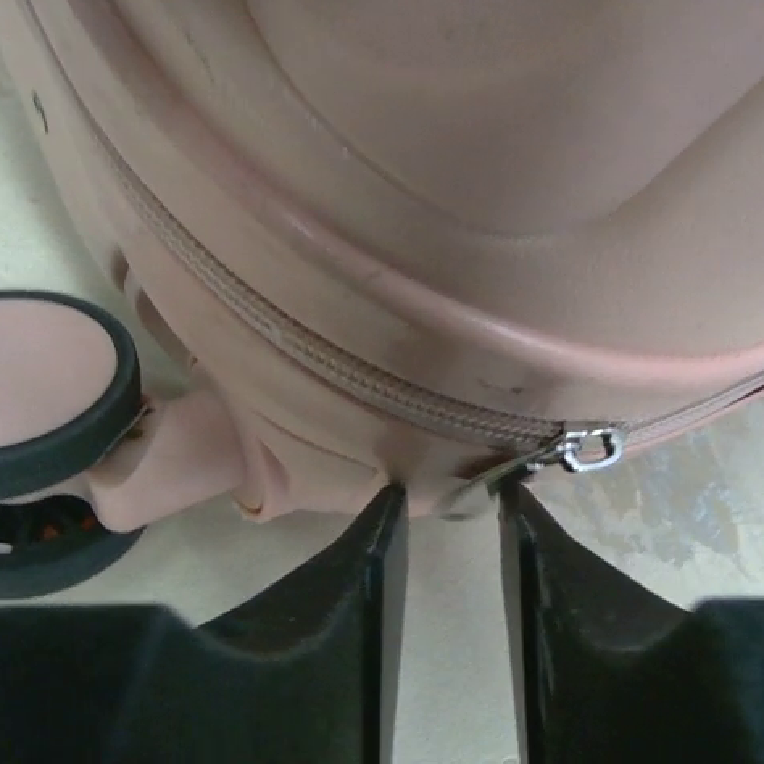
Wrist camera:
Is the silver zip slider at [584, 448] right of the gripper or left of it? Right
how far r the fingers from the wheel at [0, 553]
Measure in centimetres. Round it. 10 cm
